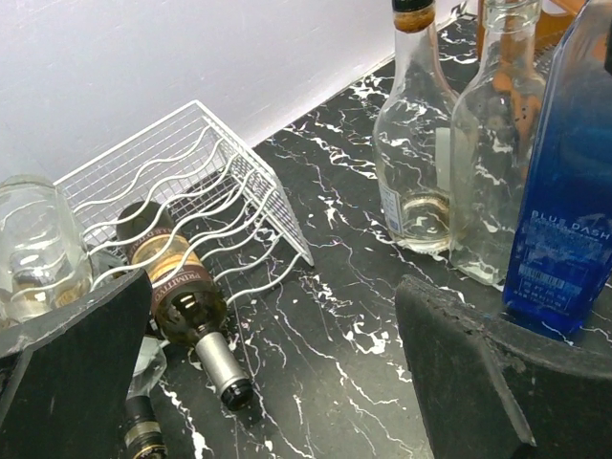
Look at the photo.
Vertical direction in the photo, the white label at [389, 196] to the wine bottle at [189, 308]: down.
If the white label at [389, 196] were picked up and set down at the wine bottle at [189, 308], it would have traveled across the image to the left.
